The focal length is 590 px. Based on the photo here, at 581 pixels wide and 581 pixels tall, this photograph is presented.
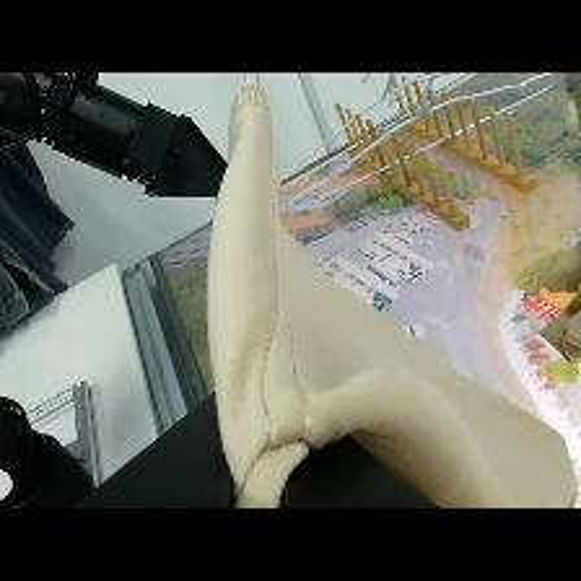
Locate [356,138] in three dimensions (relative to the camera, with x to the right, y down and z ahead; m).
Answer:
(0.202, -0.356, 1.153)

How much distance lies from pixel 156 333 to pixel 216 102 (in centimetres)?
51.7

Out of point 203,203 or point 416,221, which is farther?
point 203,203

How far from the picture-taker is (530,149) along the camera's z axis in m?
0.89

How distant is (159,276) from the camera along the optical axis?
1.07 meters

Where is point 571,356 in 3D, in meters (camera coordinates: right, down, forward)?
(0.303, 0.033, 0.566)

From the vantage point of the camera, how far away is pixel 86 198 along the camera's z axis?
1.28 meters

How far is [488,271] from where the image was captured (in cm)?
72.1

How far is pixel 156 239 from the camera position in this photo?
1.27 m

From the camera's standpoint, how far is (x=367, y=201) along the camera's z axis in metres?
0.97

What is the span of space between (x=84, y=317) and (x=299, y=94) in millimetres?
612

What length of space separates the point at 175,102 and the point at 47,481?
80.0 cm

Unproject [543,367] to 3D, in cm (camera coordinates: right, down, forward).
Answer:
(28.3, 4.4, 58.0)

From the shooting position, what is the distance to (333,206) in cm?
100.6

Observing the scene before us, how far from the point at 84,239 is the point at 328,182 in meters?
0.58

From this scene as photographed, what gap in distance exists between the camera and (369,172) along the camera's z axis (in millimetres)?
1043

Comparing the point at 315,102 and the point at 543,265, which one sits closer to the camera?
the point at 543,265

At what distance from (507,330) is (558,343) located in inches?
2.35

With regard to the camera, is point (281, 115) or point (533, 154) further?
point (281, 115)

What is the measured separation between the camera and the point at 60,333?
1064 millimetres

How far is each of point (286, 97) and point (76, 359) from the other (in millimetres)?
666
